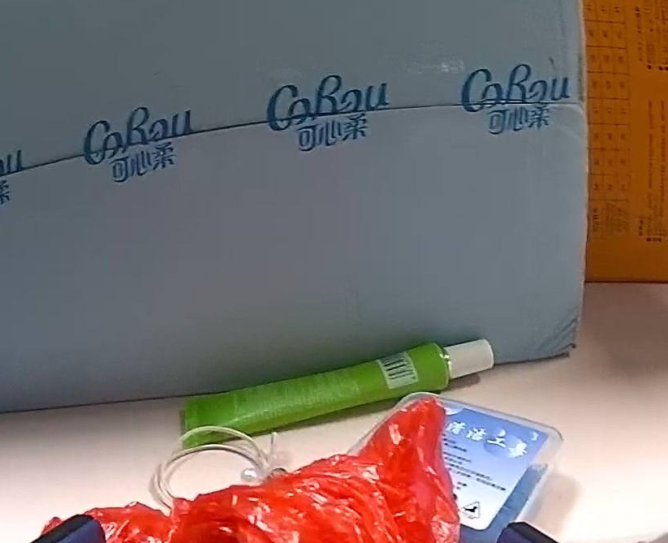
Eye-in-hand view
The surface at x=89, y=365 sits 0.305 m from the camera.
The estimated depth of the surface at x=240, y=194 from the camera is 0.276 m.
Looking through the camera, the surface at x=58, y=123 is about 0.262 m away.
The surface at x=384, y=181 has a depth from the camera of 0.277 m.
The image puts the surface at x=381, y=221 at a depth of 0.283 m.
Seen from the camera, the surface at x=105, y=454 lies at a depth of 0.272 m.
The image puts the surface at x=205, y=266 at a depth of 0.287 m.
